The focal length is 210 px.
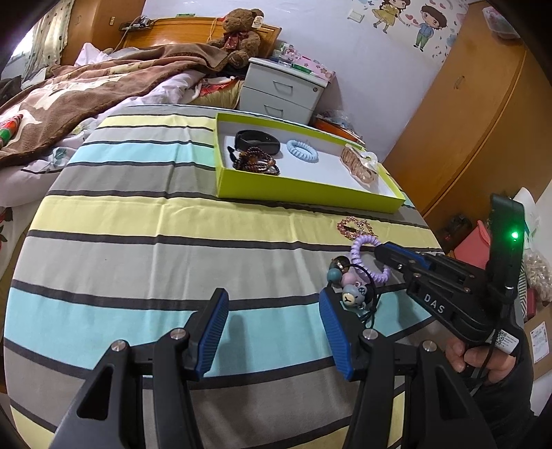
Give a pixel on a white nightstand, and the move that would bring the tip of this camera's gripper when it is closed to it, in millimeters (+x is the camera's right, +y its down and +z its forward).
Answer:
[283, 93], offset (52, -742, 740)

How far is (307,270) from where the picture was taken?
18.0 cm

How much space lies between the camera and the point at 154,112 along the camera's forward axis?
0.279m

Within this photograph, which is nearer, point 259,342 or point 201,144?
point 259,342

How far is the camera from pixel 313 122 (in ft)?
3.852

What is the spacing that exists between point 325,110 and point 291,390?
1.535 m

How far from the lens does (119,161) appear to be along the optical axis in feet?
0.604

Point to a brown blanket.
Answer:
(86, 90)

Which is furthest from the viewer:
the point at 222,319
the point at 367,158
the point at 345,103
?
the point at 345,103

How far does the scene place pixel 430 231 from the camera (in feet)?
1.079

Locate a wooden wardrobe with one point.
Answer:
(483, 121)

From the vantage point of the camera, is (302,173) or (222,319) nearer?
(222,319)

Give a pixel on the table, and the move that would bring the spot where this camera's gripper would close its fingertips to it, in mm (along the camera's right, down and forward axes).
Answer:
(138,225), offset (-110, -45, 19)

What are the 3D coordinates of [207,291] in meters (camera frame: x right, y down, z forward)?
(-0.046, 0.037, 0.139)

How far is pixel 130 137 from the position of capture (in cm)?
21.6

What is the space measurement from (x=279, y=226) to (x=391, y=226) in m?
0.184

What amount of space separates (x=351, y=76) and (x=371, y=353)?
155.4cm

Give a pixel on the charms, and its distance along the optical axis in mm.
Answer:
(352, 294), 155 mm

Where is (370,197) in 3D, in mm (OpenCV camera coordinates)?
(126, -52, 251)

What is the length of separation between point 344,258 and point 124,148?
0.924ft

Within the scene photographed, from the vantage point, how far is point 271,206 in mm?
214

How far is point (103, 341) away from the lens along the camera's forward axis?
90 mm
